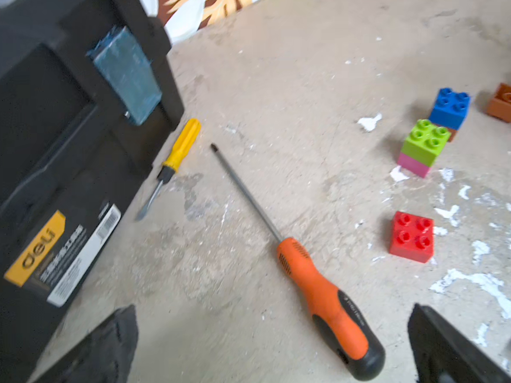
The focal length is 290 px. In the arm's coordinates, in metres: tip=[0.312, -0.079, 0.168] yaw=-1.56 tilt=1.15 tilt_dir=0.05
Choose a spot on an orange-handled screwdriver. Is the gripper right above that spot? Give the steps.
Orange-handled screwdriver: at (341, 323)
Going straight down, the gripper lands at: (298, 370)
Offset right in the image ≈ 0.032 m
Offset up in the image ≈ 0.023 m
Image right, in the arm's axes = (cos(yaw), sin(yaw)) = (cos(-1.56), sin(-1.56)) = (0.011, -1.000)
Image up, in the arm's axes = (-sin(yaw), cos(yaw)) = (1.000, 0.011)
Move = offset right × image right + offset up × image up = 0.032 × (0.011, -1.000) + 0.023 × (1.000, 0.011) = (0.023, -0.032) m
Goal = tip + move = (0.312, -0.079) + (0.023, -0.032) = (0.335, -0.111) m
Length of the move = √(0.023² + (-0.032)²) = 0.039 m
Lined up (within 0.02 m)? 0.039 ≥ 0.02, so no
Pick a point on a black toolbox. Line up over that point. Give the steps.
Black toolbox: at (9, 157)
Going straight down, the gripper lands at: (298, 370)
Offset right in the image ≈ -0.174 m
Offset up in the image ≈ 0.097 m
Image right, in the arm's axes = (cos(yaw), sin(yaw)) = (cos(-1.56), sin(-1.56)) = (0.011, -1.000)
Image up, in the arm's axes = (-sin(yaw), cos(yaw)) = (1.000, 0.011)
Move = offset right × image right + offset up × image up = -0.174 × (0.011, -1.000) + 0.097 × (1.000, 0.011) = (0.095, 0.175) m
Goal = tip + move = (0.312, -0.079) + (0.095, 0.175) = (0.407, 0.096) m
Length of the move = √(0.095² + 0.175²) = 0.199 m
Lined up before moving (within 0.02 m)? 0.199 ≥ 0.02, so no
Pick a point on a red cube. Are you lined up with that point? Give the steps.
Red cube: at (413, 230)
Going straight down, the gripper lands at: (298, 370)
Offset right in the image ≈ 0.105 m
Offset up in the image ≈ 0.092 m
Image right, in the arm's axes = (cos(yaw), sin(yaw)) = (cos(-1.56), sin(-1.56)) = (0.011, -1.000)
Image up, in the arm's axes = (-sin(yaw), cos(yaw)) = (1.000, 0.011)
Move = offset right × image right + offset up × image up = 0.105 × (0.011, -1.000) + 0.092 × (1.000, 0.011) = (0.093, -0.104) m
Goal = tip + move = (0.312, -0.079) + (0.093, -0.104) = (0.405, -0.183) m
Length of the move = √(0.093² + (-0.104)²) = 0.140 m
Lined up (within 0.02 m)? 0.140 ≥ 0.02, so no
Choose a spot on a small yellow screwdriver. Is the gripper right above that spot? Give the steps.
Small yellow screwdriver: at (188, 134)
Going straight down, the gripper lands at: (298, 370)
Offset right in the image ≈ -0.118 m
Offset up in the image ≈ 0.216 m
Image right, in the arm's axes = (cos(yaw), sin(yaw)) = (cos(-1.56), sin(-1.56)) = (0.011, -1.000)
Image up, in the arm's axes = (-sin(yaw), cos(yaw)) = (1.000, 0.011)
Move = offset right × image right + offset up × image up = -0.118 × (0.011, -1.000) + 0.216 × (1.000, 0.011) = (0.215, 0.120) m
Goal = tip + move = (0.312, -0.079) + (0.215, 0.120) = (0.527, 0.041) m
Length of the move = √(0.215² + 0.120²) = 0.246 m
Lined up (within 0.02 m)? 0.246 ≥ 0.02, so no
